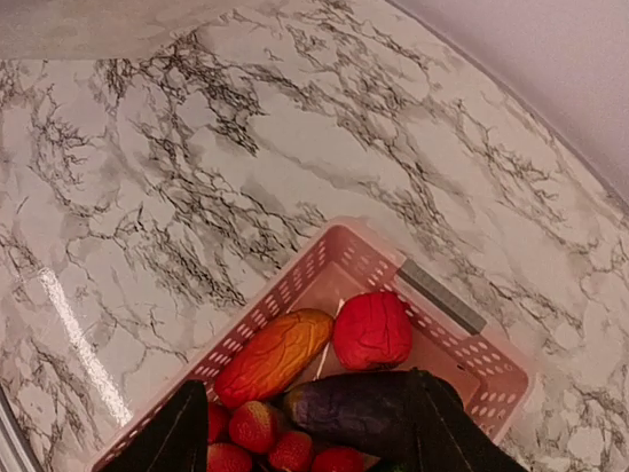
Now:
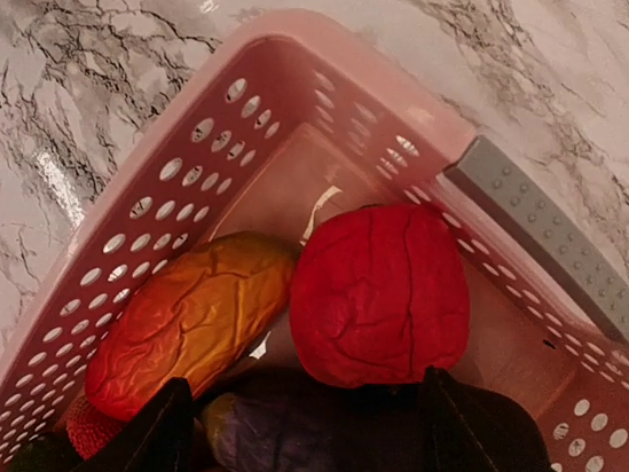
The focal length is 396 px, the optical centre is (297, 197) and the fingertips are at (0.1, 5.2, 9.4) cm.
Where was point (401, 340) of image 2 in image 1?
[384, 337]
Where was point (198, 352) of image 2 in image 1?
[291, 358]
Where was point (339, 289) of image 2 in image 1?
[359, 320]
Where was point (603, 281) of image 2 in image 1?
[466, 311]
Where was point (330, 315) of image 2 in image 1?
[356, 330]
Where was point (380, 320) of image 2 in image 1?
[375, 330]
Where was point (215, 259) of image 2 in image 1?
[299, 316]
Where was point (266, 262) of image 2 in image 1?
[322, 318]
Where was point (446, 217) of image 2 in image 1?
[399, 297]
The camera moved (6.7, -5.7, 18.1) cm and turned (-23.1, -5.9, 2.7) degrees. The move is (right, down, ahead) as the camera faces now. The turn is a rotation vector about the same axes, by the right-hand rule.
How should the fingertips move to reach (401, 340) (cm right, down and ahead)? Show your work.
Match in image 1: (384, 337)
Lens distortion: large, but it mostly cancels out here
Corrected for the turn = (384, 337) rotated by (23.1, 5.9, -2.7) degrees = (425, 168)
Shift in y = 168 − 340 = -172 px
Pixels from centre = 168 − 197 = -29 px
Depth = (focal length × move down − pixels from centre × move ahead) / shift = (396 × (-5.7) − (-29) × 18.1) / (-172) = (-2257.2 − (-524.9)) / (-172) = -1732.3 / (-172) = 10.1 cm
Right of the camera ≈ 2.8 cm
Down from the camera ≈ 3.9 cm
From the fingertips = (right, down, depth) − fingertips = (2.8, 3.9, 10.1) − (0.1, 5.2, 9.4) = (2.7, -1.3, 0.7) cm
Would the fingertips close on that exact spot? maybe
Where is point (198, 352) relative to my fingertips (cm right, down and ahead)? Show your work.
Match in image 1: (291, 358)
Lens distortion: large, but it mostly cancels out here
Corrected for the turn = (291, 358) rotated by (23.1, 5.9, -2.7) degrees = (335, 190)
Shift in y = 190 − 352 = -162 px
Pixels from centre = 190 − 197 = -7 px
Depth = (focal length × move down − pixels from centre × move ahead) / shift = (396 × (-5.7) − (-7) × 18.1) / (-162) = (-2257.2 − (-126.7)) / (-162) = -2130.5 / (-162) = 13.2 cm
Right of the camera ≈ -3.5 cm
Down from the camera ≈ 5.5 cm
From the fingertips = (right, down, depth) − fingertips = (-3.5, 5.5, 13.2) − (0.1, 5.2, 9.4) = (-3.6, 0.3, 3.8) cm
Would the fingertips close on that exact spot? no
